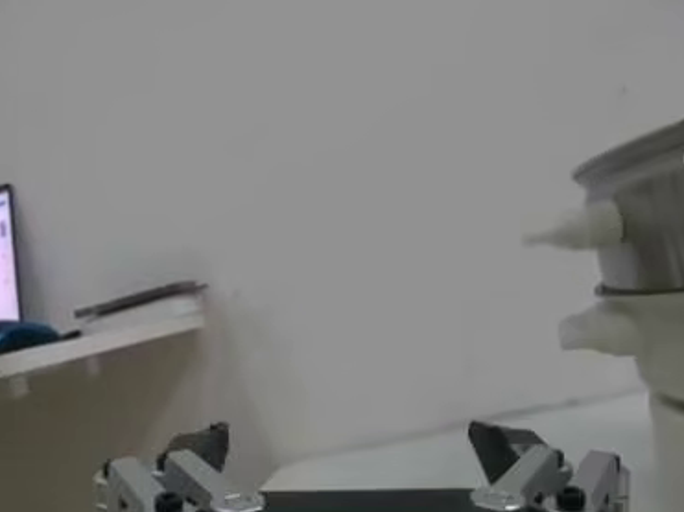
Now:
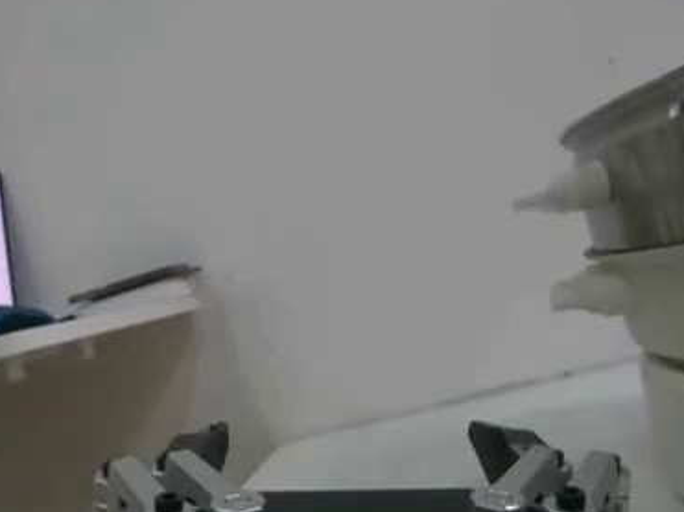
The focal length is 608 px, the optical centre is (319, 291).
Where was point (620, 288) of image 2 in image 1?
[631, 329]
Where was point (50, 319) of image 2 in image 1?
[56, 336]
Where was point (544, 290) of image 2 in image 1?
[552, 325]
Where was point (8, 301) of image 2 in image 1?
[14, 314]
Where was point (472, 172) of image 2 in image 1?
[482, 196]
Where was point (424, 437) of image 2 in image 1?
[428, 462]
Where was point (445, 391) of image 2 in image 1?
[449, 415]
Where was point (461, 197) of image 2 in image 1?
[470, 222]
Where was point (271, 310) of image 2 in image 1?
[277, 328]
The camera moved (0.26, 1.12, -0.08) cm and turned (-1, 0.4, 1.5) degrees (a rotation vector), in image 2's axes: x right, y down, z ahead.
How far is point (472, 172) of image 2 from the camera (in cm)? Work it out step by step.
Same point in image 1: (482, 196)
Lens distortion: small
Without the rotation = (482, 196) rotated by (1, -0.4, -1.5) degrees = (475, 181)
Shift in y = 181 - 172 = 9 px, too small to triangulate
Depth ≈ 68.7 cm
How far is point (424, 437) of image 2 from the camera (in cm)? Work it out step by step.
Same point in image 1: (428, 462)
Lens distortion: small
Without the rotation = (428, 462) rotated by (1, -0.4, -1.5) degrees = (427, 448)
Shift in y = 448 - 437 = 11 px
Pixels from centre = 448 - 291 = 157 px
Depth = (focal length * move down - pixels from centre * move ahead) / shift = (608 * 1.12 - 157 * (-0.08)) / 11 = (680.96 - (-12.56)) / 11 = 693.52 / 11 = 63.0 cm
